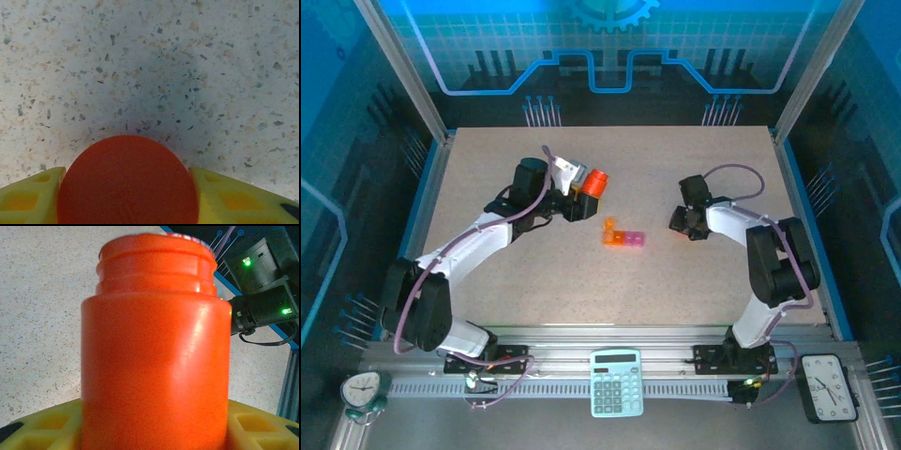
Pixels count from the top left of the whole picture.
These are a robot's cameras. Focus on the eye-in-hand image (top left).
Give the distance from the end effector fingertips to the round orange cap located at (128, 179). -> About 0.6 in
